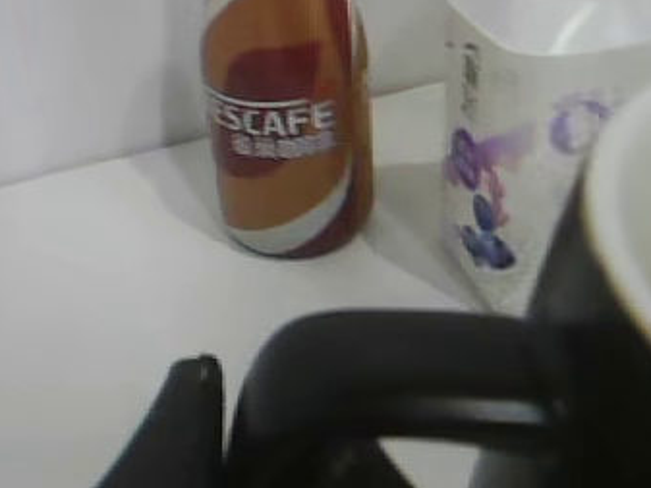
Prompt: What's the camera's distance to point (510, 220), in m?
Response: 0.283 m, roughly.

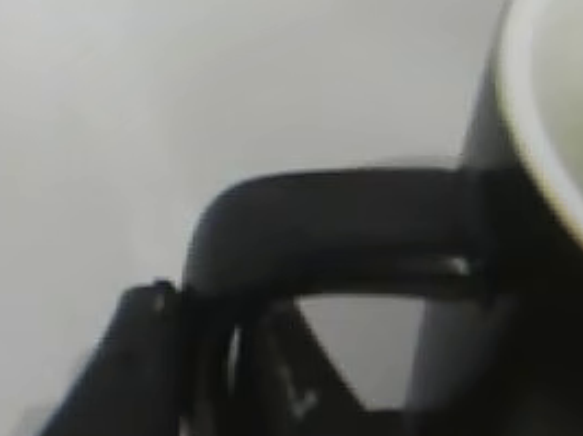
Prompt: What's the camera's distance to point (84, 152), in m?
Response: 0.217 m, roughly.

